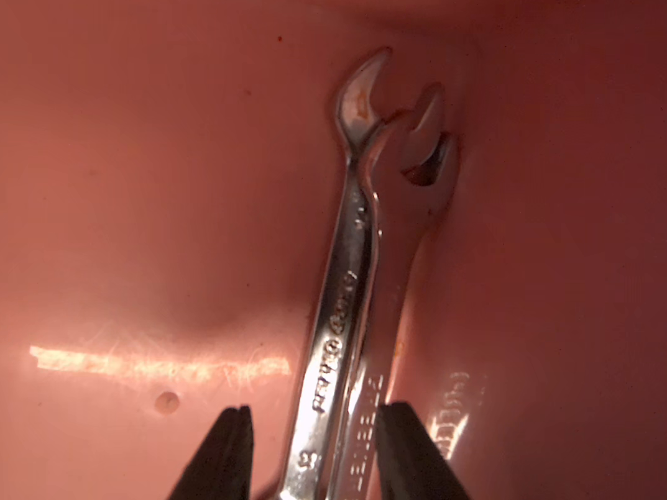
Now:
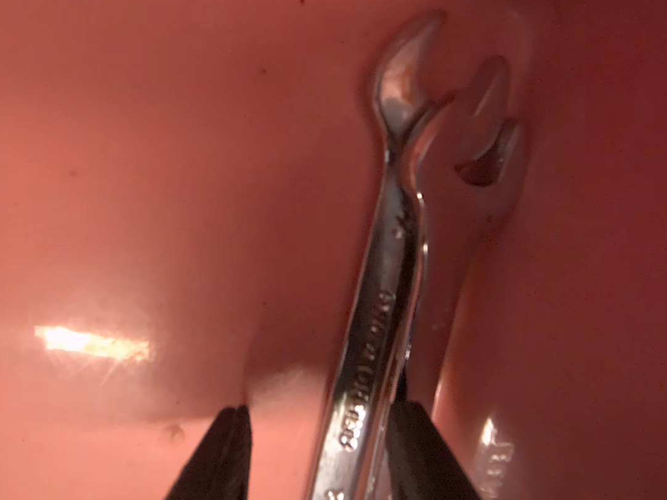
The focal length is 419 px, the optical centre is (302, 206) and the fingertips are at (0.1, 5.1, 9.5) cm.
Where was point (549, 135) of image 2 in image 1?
[477, 145]
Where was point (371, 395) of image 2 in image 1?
[338, 364]
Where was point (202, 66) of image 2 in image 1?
[200, 89]
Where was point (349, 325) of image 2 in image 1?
[319, 303]
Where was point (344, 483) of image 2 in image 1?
[316, 445]
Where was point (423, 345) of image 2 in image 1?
[380, 319]
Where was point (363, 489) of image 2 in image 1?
[332, 450]
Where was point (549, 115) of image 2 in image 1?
[477, 129]
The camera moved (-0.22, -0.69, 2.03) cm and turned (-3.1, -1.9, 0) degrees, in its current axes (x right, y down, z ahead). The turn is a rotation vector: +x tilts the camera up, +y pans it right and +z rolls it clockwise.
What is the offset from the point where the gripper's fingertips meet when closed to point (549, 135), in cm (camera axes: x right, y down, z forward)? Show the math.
Match in image 1: (477, 145)
Lens distortion: small
Corrected for the turn = (477, 145) rotated by (3.1, 1.9, 0) degrees = (495, 121)
Disparity in x = 495 − 549 = -54 px
Pixels from centre = 495 − 302 = 193 px
Depth = (focal length × move right − pixels from centre × move ahead) ÷ disparity = (419 × (-0.22) − 193 × 2.03) ÷ (-54) = (-92.18 − 391.79) ÷ (-54) = -483.97 ÷ (-54) = 9.0 cm
Right of the camera = (x − centre x) × depth ÷ focal length = (549 − 302) × 9.0 ÷ 419 = 5.3 cm
Down from the camera = (y − centre y) × depth ÷ focal length = (135 − 206) × 9.0 ÷ 419 = -1.5 cm
From the fingertips = (right, down, depth) − fingertips = (5.3, -1.5, 9.0) − (0.1, 5.1, 9.5) = (5.2, -6.6, -0.5) cm
Between the fingers? no
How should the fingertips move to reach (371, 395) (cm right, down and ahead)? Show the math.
Match in image 1: (338, 364)
Lens distortion: small
Corrected for the turn = (338, 364) rotated by (3.1, 1.9, 0) degrees = (351, 339)
Disparity in y = 339 − 395 = -56 px
Pixels from centre = 339 − 206 = 133 px
Depth = (focal length × move down − pixels from centre × move ahead) ÷ disparity = (419 × (-0.69) − 133 × 2.03) ÷ (-56) = (-289.11 − 269.99) ÷ (-56) = -559.1 ÷ (-56) = 10.0 cm
Right of the camera ≈ 1.6 cm
Down from the camera ≈ 4.2 cm
From the fingertips = (right, down, depth) − fingertips = (1.6, 4.2, 10.0) − (0.1, 5.1, 9.5) = (1.5, -0.9, 0.5) cm
Between the fingers? maybe
